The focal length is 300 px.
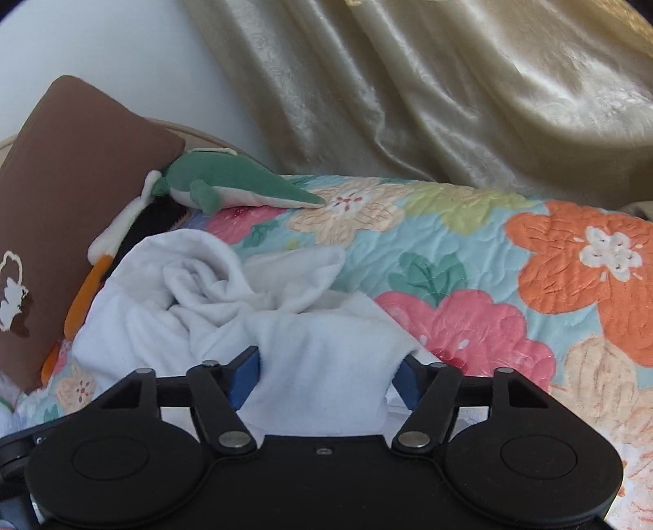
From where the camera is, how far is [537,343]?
16.0 centimetres

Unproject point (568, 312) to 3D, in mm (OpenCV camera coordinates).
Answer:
(168, 19, 159)

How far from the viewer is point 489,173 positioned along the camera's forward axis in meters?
0.414

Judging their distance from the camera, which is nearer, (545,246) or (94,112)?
(545,246)

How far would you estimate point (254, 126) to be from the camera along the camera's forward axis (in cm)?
85.4

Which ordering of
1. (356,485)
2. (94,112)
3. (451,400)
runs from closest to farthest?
(356,485)
(451,400)
(94,112)

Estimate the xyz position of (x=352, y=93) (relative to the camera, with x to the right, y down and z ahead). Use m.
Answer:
(0.058, -0.386, 0.530)

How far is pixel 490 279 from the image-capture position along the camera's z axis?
210mm

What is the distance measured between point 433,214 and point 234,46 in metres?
0.695

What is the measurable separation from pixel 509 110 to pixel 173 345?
1.434 ft

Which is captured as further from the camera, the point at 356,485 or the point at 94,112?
the point at 94,112

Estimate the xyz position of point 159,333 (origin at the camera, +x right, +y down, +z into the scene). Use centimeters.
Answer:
(-10.9, 3.3, 18.0)

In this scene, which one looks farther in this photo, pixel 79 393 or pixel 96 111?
pixel 96 111

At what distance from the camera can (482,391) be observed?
0.082 m

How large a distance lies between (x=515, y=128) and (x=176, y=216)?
0.598 meters

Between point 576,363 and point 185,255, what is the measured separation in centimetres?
31.0

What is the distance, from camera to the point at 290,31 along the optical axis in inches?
19.21

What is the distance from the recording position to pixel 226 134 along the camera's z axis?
0.816m

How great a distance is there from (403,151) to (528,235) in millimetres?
424

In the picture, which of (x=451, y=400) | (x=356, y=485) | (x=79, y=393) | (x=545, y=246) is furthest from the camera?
(x=79, y=393)

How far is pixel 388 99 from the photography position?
50.8 centimetres

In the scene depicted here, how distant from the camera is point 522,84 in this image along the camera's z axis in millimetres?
241

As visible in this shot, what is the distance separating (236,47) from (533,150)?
0.708 meters
